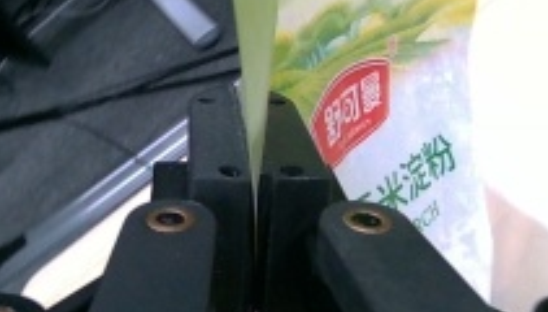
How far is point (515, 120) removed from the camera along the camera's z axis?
0.998 feet

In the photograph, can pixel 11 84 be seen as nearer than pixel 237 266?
No

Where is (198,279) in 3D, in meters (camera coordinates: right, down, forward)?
(-0.009, 0.014, 0.065)

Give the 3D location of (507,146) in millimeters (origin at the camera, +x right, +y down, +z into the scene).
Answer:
(114, -5, 298)

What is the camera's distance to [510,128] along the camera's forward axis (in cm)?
30.2

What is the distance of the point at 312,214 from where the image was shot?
8.7 centimetres

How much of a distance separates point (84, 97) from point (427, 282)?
1.481 m

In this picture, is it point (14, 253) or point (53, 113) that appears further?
point (53, 113)

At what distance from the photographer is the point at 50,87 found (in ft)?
4.953

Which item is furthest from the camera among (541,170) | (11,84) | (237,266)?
(11,84)

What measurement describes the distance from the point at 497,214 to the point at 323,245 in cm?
22.6

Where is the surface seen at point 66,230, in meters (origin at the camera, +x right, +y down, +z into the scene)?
(-0.458, 0.163, 1.199)

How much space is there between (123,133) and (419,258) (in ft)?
4.296

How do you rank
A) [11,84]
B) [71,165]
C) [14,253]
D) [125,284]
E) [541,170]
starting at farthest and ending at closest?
[11,84]
[71,165]
[14,253]
[541,170]
[125,284]

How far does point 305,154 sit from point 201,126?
2.1 cm

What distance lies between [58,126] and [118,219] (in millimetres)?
1165

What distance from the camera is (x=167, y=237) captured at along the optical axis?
7.3cm

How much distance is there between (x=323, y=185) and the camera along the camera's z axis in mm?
87

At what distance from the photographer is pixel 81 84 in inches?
57.95

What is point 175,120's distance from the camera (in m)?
1.297

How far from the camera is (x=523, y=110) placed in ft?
1.004

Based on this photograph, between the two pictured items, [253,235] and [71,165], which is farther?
[71,165]

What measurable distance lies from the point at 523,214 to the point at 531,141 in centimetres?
4.1
